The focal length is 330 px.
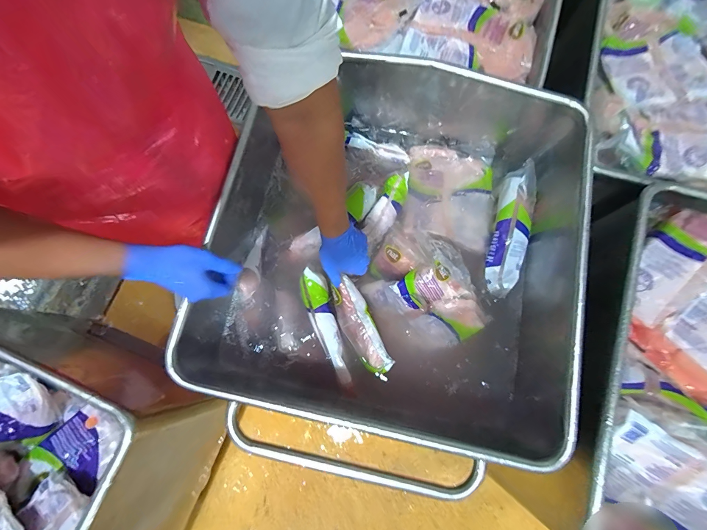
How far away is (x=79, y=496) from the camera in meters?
0.78

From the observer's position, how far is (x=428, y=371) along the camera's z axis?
0.74 m

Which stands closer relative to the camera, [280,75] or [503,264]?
[280,75]

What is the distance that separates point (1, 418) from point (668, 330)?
1.47 m

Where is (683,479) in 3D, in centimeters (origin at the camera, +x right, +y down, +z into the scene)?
(51.2, 33.4, 51.1)

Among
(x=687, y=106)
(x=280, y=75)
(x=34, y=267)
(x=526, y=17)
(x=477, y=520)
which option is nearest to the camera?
(x=280, y=75)

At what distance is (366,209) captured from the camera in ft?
2.56

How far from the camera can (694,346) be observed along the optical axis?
54.7 cm

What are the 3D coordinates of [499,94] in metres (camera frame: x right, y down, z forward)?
(0.295, -0.345, 0.664)

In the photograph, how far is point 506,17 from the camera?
778mm

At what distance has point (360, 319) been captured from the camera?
2.347 feet

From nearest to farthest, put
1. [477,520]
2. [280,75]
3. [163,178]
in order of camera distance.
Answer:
[280,75] < [163,178] < [477,520]

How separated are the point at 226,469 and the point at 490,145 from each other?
4.160 ft

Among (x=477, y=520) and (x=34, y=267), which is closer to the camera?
(x=34, y=267)

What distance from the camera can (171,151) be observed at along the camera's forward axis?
0.47 meters

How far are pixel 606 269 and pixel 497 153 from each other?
37.6cm

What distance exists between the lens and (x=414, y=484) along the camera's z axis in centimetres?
53.2

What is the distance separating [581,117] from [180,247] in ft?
2.51

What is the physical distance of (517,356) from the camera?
71.9 centimetres

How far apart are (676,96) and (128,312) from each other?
65.32 inches

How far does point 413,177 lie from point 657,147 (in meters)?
0.51

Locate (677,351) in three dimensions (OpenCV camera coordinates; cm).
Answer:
(54.2, 14.6, 55.2)
